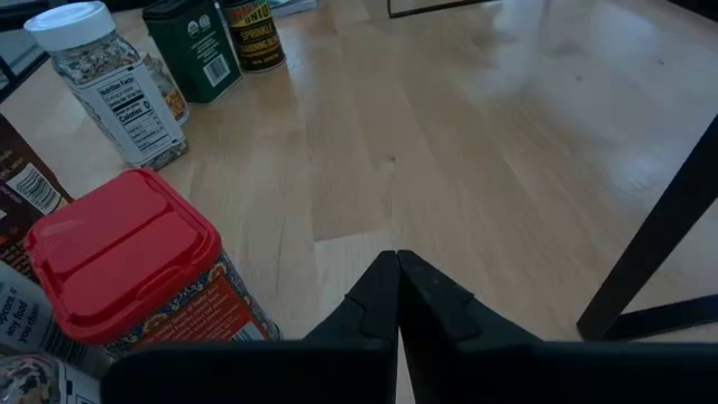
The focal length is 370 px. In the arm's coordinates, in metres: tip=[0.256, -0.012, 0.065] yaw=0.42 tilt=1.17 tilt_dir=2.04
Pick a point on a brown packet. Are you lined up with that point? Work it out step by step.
Brown packet: pixel (34, 195)
Where the gripper would land if lowered straight down: (405, 367)
Gap right in the picture ≈ -0.192 m
Gap up in the picture ≈ 0.078 m
Picture right, in the arm's axes = (cos(yaw), sin(yaw)) = (cos(0.42), sin(0.42)) = (0.913, 0.408)
Picture up, in the arm's axes = (-sin(yaw), cos(yaw)) = (-0.408, 0.913)
Move = gap right · picture right + gap up · picture up = -0.192 · (0.913, 0.408) + 0.078 · (-0.408, 0.913) = (-0.207, -0.007) m
New position = tip + move = (0.256, -0.012) + (-0.207, -0.007) = (0.049, -0.019) m
Length of the move = √((-0.207)² + (-0.007)²) = 0.207 m
Lined up (within 0.02 m)? 0.207 ≥ 0.02, so no
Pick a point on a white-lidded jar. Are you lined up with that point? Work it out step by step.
White-lidded jar: pixel (101, 67)
Where the gripper would land if lowered straight down: (405, 367)
Gap right in the picture ≈ -0.171 m
Gap up in the picture ≈ 0.152 m
Picture right, in the arm's axes = (cos(yaw), sin(yaw)) = (cos(0.42), sin(0.42)) = (0.913, 0.408)
Picture up, in the arm's axes = (-sin(yaw), cos(yaw)) = (-0.408, 0.913)
Move = gap right · picture right + gap up · picture up = -0.171 · (0.913, 0.408) + 0.152 · (-0.408, 0.913) = (-0.218, 0.069) m
New position = tip + move = (0.256, -0.012) + (-0.218, 0.069) = (0.038, 0.057) m
Length of the move = √((-0.218)² + 0.069²) = 0.229 m
Lined up (within 0.02 m)? 0.229 ≥ 0.02, so no
